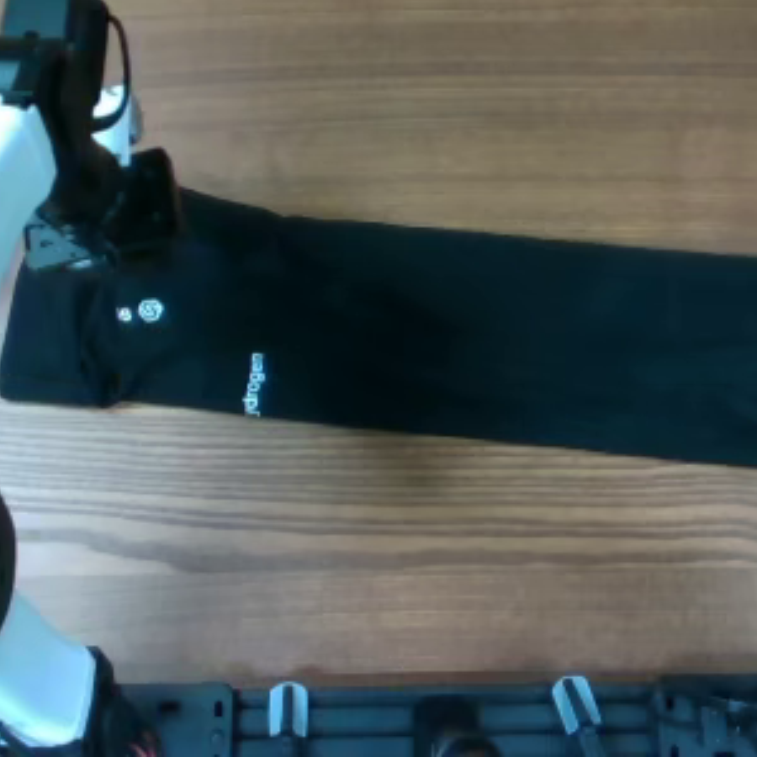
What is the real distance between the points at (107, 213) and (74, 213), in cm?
2.1
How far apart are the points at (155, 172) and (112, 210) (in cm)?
5.0
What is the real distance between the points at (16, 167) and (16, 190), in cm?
1.1
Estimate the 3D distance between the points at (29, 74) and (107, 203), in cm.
14.7
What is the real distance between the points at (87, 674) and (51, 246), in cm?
26.8
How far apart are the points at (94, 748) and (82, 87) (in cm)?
39.1
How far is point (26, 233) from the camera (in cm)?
75.0
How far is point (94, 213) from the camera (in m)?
0.701
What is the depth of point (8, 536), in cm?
50.5
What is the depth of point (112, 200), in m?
0.709
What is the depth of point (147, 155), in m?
0.756
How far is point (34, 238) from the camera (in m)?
0.748
